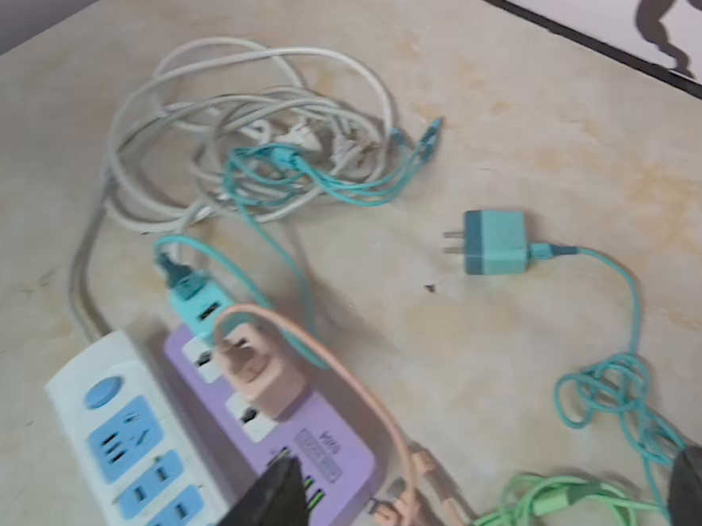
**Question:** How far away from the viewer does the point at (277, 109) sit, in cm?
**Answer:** 49.6 cm

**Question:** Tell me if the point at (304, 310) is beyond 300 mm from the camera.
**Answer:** Yes

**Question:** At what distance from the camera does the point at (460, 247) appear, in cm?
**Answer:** 40.7 cm

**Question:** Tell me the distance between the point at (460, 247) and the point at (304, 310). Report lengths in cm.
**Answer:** 12.1 cm

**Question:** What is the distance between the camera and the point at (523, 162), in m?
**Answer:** 0.436 m

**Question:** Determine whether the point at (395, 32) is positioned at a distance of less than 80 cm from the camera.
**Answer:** Yes

